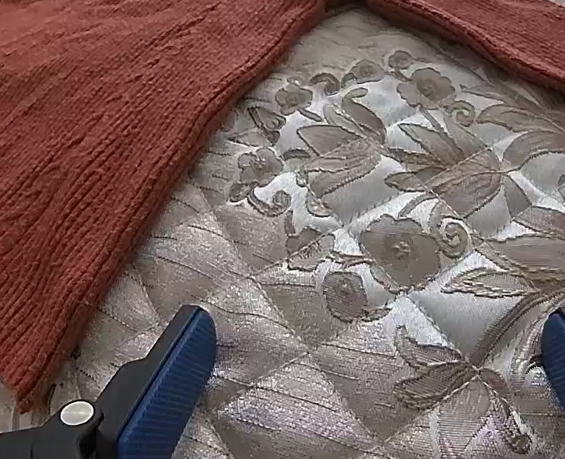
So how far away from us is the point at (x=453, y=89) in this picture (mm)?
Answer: 174 mm, roughly.
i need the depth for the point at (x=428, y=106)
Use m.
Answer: Its depth is about 0.171 m.
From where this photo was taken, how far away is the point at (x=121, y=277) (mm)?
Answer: The camera is 140 mm from the point at (x=121, y=277).
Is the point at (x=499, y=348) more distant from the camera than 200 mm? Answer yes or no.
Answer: no
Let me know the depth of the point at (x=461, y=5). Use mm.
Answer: About 201 mm.
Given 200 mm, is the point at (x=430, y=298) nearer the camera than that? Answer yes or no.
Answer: yes
